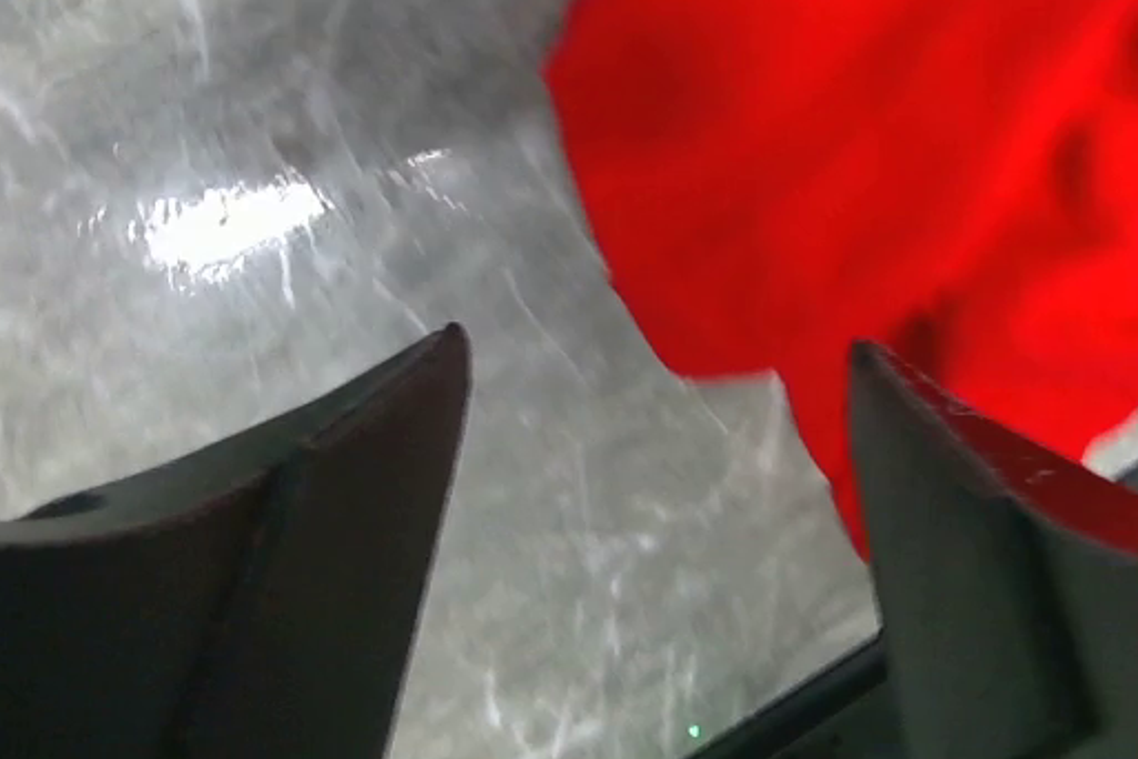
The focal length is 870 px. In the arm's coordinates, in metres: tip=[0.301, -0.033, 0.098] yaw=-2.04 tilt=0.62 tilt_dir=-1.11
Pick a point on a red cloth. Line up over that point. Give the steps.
Red cloth: pixel (970, 14)
Going straight down, the gripper lands at: (541, 206)
Error right in the picture: about 0.096 m
Error up in the picture: about 0.047 m
Picture right, in the arm's axes = (cos(yaw), sin(yaw)) = (cos(-2.04), sin(-2.04)) = (-0.452, -0.892)
Picture up, in the arm's axes = (-sin(yaw), cos(yaw)) = (0.892, -0.452)
Move = error right * picture right + error up * picture up = 0.096 * (-0.452, -0.892) + 0.047 * (0.892, -0.452) = (-0.001, -0.107) m
New position = tip + move = (0.301, -0.033) + (-0.001, -0.107) = (0.300, -0.140) m
Length of the move = sqrt((-0.001)^2 + (-0.107)^2) = 0.107 m
Lined up to begin with (within 0.02 m)? 0.107 >= 0.02, so no
